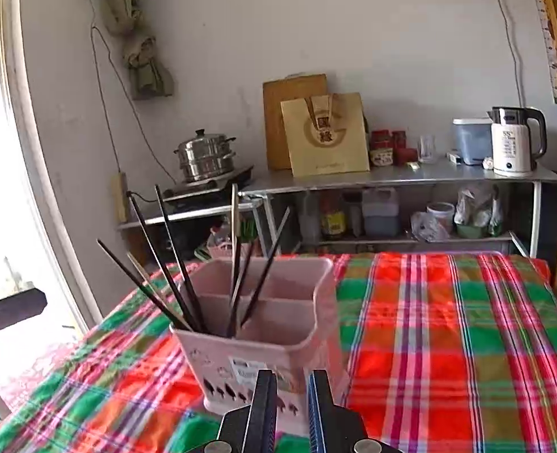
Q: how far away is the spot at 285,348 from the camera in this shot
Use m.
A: It's roughly 0.254 metres from the lens.
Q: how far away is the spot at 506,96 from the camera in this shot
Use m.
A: It's roughly 1.255 metres from the lens.
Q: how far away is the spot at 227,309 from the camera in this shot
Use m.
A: It's roughly 0.333 metres from the lens.
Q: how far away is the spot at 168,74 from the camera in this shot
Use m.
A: It's roughly 1.721 metres from the lens.
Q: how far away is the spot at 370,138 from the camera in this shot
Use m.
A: It's roughly 1.486 metres from the lens.
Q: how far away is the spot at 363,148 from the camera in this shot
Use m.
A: It's roughly 1.319 metres from the lens.
